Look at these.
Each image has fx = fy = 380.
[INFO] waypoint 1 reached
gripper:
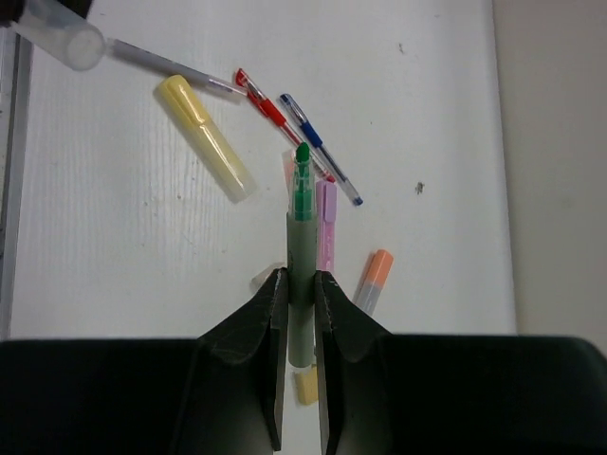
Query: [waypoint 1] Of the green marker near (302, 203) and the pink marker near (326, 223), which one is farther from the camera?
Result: The pink marker
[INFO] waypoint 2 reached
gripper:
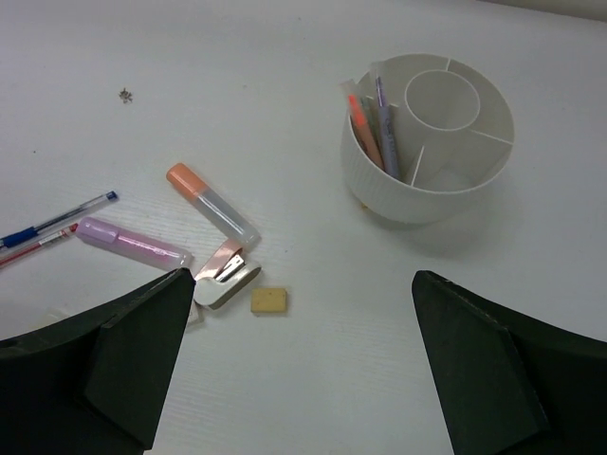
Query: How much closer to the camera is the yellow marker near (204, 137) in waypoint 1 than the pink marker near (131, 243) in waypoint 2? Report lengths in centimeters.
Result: 5 centimetres
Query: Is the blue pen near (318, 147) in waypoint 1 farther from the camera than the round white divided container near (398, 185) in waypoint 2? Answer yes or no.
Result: Yes
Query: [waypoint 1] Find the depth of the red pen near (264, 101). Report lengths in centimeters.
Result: Around 36 centimetres
